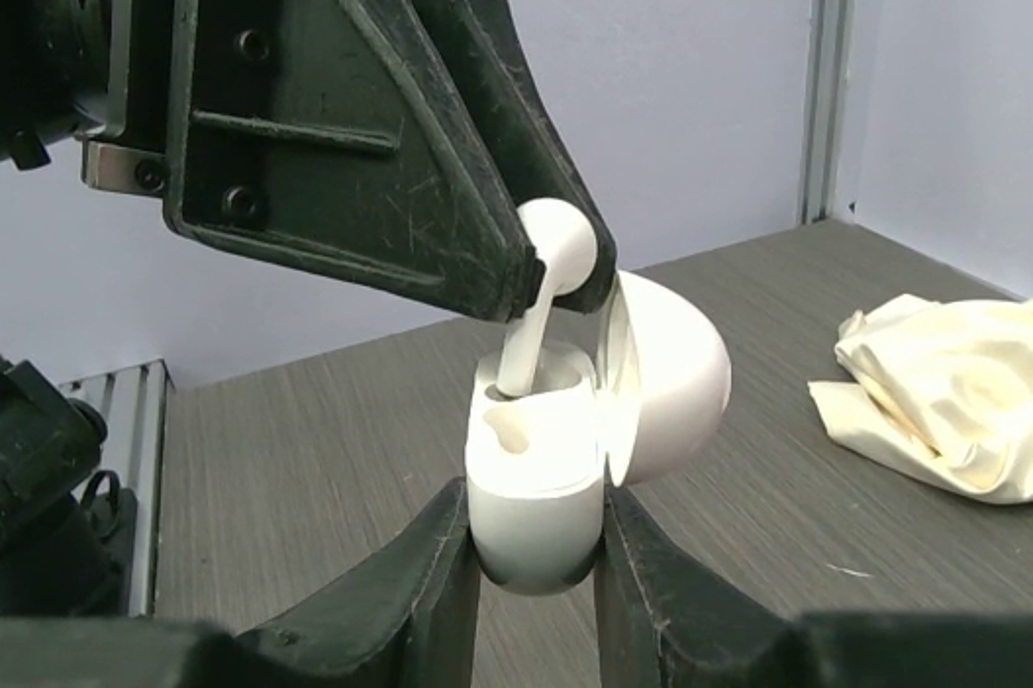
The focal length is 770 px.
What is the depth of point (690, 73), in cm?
76.6
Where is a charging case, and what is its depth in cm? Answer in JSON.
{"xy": [622, 416], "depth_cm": 10.9}
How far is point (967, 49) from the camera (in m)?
0.674
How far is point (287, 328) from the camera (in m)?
0.746
